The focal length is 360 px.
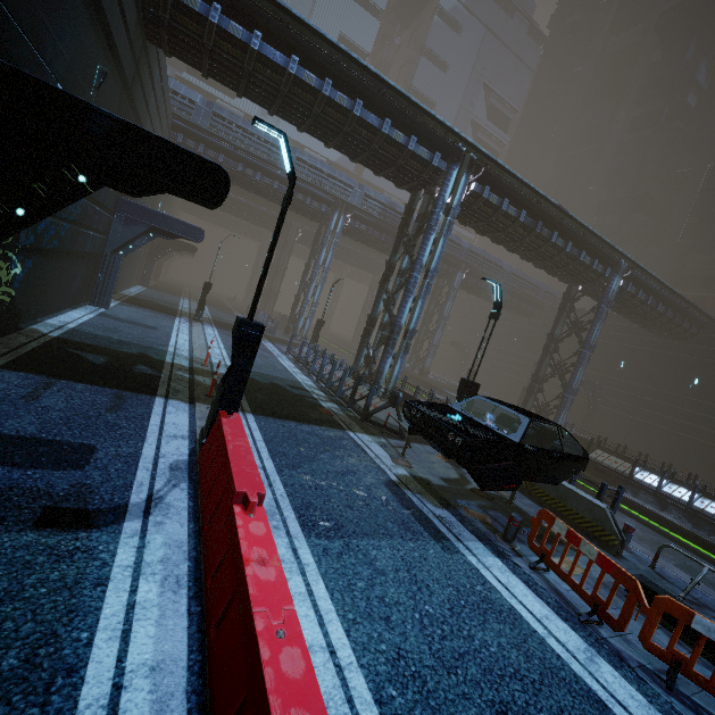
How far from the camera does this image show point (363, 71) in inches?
537

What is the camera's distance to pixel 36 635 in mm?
2831

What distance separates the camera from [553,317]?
40266 millimetres

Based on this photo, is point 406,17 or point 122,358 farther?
point 406,17

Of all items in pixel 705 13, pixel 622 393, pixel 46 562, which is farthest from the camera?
pixel 705 13

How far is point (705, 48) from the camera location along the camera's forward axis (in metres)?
46.0

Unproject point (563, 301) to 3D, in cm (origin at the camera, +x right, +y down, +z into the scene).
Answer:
(1420, -384, 2509)

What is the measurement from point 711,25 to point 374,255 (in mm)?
50753

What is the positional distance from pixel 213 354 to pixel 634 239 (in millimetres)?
54523

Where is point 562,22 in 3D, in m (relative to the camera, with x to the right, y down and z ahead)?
(38.41, -62.95, 67.99)

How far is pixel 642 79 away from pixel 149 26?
2842 inches

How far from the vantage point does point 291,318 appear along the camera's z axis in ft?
105

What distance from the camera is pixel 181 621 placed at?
11.0 feet

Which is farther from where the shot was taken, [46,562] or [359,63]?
[359,63]

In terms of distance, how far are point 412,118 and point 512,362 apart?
34.5 m

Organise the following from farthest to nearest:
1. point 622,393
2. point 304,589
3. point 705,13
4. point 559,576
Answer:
point 705,13 > point 622,393 > point 559,576 > point 304,589

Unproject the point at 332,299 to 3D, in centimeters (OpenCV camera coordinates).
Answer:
(-434, -1001, 6287)

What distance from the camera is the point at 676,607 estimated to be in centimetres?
477

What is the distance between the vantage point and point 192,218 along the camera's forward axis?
72360 mm

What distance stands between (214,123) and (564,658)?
3040 cm

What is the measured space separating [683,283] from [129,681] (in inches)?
2285

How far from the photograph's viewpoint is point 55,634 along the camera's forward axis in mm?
2880

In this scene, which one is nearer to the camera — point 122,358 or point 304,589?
point 304,589
